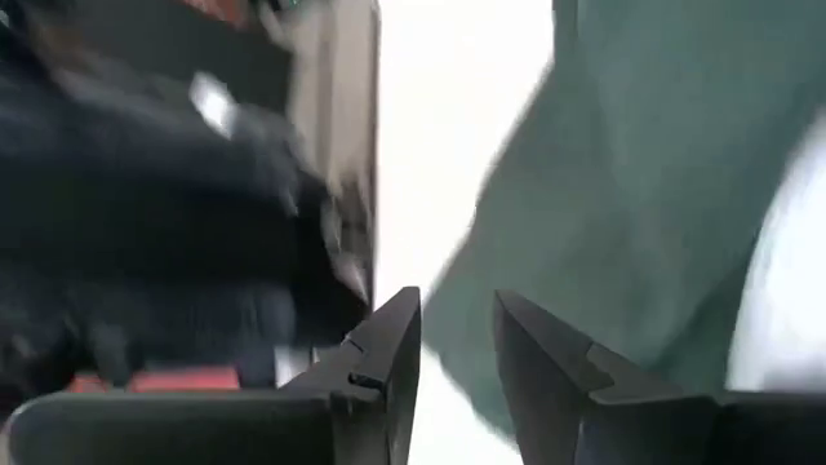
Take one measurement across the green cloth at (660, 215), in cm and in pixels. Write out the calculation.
Physical size ~ 17.2 cm
Edges: (500, 160), (751, 247)
Size in pixels = sqrt((751 - 500)**2 + (247 - 160)**2) = 266 px
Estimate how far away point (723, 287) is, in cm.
20.8
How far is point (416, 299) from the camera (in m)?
0.096
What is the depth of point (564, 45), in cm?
30.0
